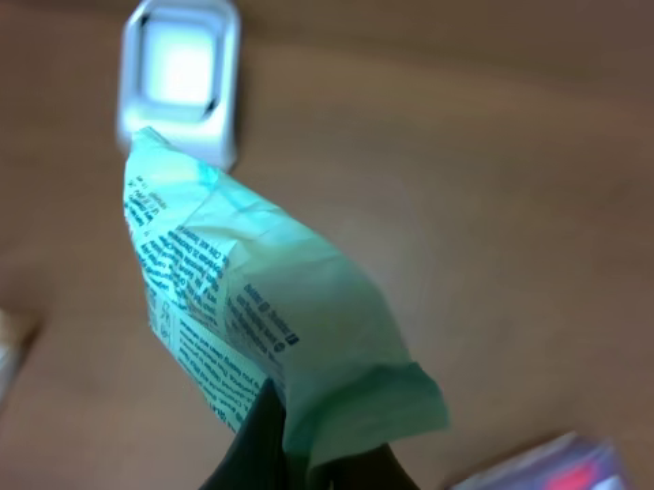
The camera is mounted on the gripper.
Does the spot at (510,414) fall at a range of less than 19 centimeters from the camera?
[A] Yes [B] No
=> B
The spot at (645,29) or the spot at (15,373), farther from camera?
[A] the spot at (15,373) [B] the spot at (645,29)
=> B
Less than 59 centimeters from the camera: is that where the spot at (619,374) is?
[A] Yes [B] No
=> A
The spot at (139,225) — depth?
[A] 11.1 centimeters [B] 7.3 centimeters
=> A
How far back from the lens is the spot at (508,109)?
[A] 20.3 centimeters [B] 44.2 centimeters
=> B
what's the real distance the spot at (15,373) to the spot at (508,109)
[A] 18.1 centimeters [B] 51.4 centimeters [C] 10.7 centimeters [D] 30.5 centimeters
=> B
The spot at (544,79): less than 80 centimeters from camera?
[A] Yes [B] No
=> A
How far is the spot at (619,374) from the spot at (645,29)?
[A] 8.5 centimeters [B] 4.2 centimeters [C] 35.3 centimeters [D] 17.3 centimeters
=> C
